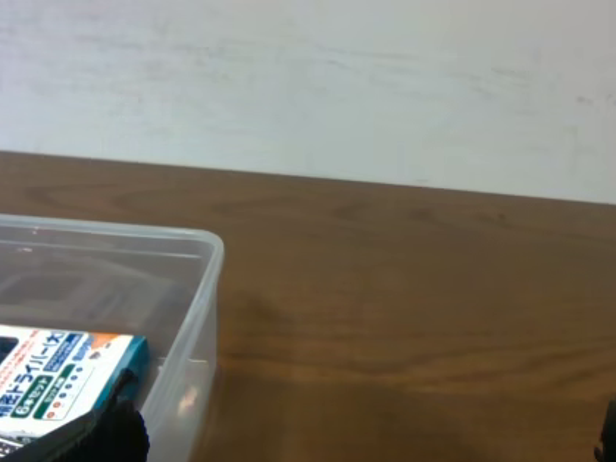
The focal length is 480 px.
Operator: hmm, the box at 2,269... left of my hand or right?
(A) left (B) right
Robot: (A)
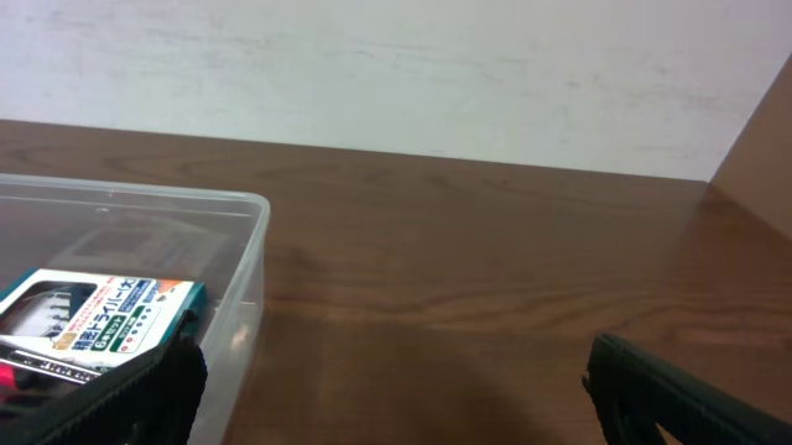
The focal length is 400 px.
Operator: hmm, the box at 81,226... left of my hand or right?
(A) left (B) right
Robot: (A)
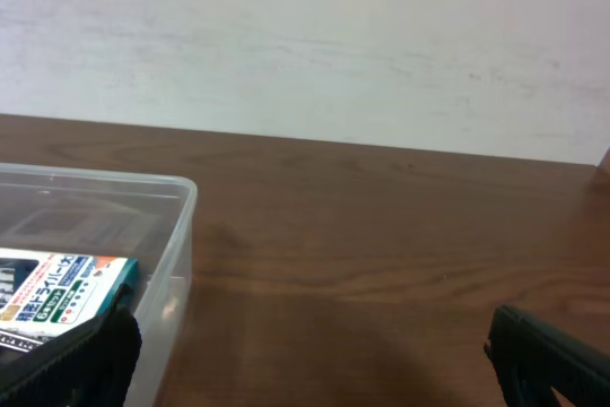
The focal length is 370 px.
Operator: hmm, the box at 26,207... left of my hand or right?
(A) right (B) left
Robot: (B)
